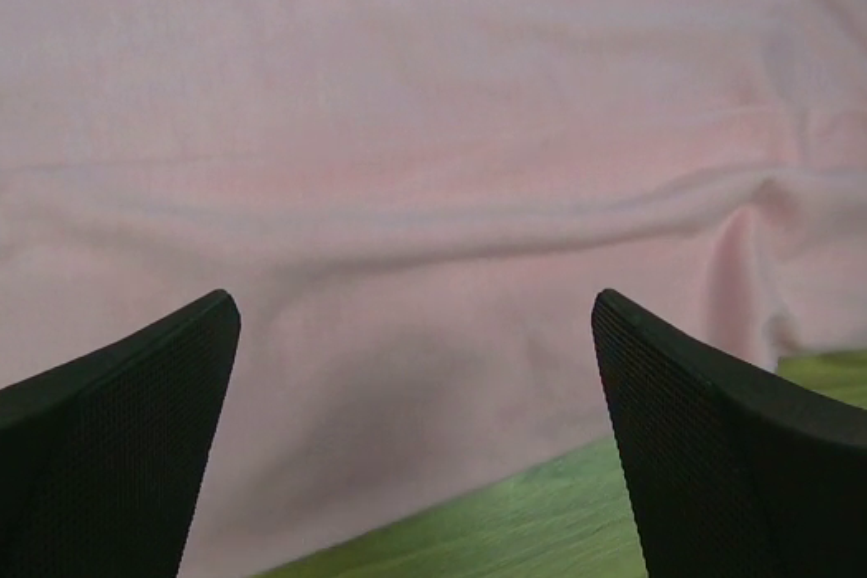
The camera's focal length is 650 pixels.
**Question:** How far ahead, along the approach direction, is the pink cloth at (413, 86) from the gripper fingers, in millimeters? Digits only.
**Answer:** 109

